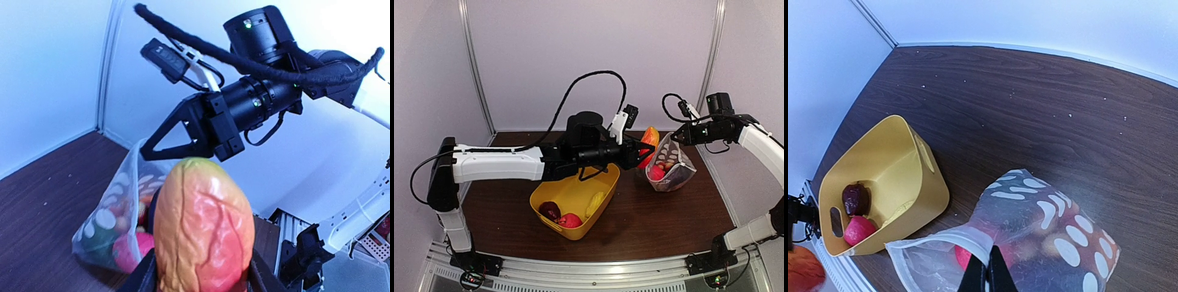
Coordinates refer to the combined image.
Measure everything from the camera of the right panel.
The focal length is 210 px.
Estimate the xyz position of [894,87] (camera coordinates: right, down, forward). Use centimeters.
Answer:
(-30.8, -19.3, 63.1)

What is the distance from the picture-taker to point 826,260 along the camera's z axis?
43.5cm

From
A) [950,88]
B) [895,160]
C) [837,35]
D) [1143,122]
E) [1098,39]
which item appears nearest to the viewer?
[1143,122]

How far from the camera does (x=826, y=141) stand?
2.308 feet

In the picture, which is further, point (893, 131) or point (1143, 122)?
point (893, 131)

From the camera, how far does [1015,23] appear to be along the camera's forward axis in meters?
0.46

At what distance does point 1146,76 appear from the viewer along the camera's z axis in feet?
1.15

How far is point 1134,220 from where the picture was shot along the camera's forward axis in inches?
10.25

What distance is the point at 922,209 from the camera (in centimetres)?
32.0

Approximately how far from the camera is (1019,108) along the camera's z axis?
0.43 meters

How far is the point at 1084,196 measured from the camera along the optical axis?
0.31m

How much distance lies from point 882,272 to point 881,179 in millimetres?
231

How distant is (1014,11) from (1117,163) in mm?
405

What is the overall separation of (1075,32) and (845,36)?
0.83 meters

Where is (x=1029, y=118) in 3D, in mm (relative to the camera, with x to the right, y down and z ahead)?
(86, -53, 408)

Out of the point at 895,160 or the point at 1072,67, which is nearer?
the point at 1072,67

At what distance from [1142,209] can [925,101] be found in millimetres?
551
